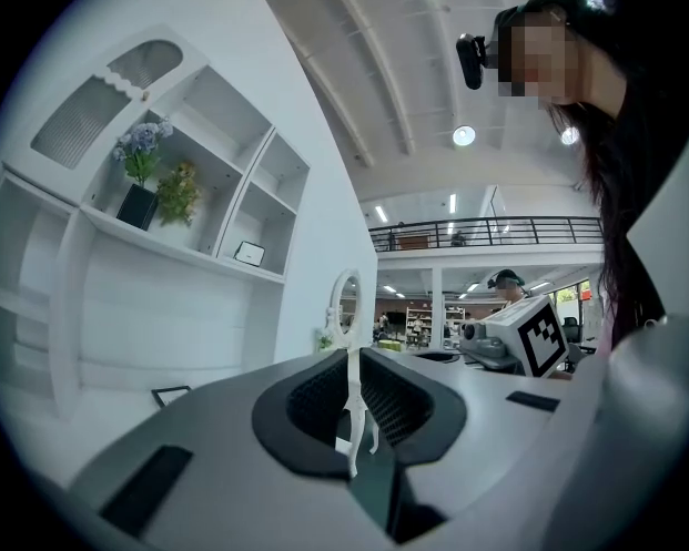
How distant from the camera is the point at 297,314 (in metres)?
1.051

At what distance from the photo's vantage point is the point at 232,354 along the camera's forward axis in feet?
2.192

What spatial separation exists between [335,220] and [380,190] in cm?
448.3

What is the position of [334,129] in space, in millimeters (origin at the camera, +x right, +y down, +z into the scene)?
(-319, -4354, 3992)

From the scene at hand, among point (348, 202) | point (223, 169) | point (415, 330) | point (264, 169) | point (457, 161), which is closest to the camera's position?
point (223, 169)

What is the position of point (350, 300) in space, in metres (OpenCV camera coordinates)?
(0.060, 0.277, 1.796)

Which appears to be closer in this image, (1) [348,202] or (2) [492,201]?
(1) [348,202]

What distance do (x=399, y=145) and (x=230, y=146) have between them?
5.587 meters

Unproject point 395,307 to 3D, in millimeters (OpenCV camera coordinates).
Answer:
(1991, 1269, 6329)

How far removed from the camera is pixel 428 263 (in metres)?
3.817

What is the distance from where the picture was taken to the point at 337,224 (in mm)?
1556

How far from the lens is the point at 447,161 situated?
413.7cm

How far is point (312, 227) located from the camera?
1198 mm

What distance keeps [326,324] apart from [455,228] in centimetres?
463.6

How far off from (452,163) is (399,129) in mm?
1955

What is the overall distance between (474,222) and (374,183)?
340.1 centimetres

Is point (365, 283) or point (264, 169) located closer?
point (264, 169)

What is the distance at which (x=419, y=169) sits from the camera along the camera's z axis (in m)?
4.566

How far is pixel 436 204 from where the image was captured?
5207mm

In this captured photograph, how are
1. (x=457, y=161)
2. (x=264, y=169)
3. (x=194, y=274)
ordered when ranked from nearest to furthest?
(x=194, y=274)
(x=264, y=169)
(x=457, y=161)

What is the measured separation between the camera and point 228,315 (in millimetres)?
668

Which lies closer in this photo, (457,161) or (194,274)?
(194,274)

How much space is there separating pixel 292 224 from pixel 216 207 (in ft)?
1.070
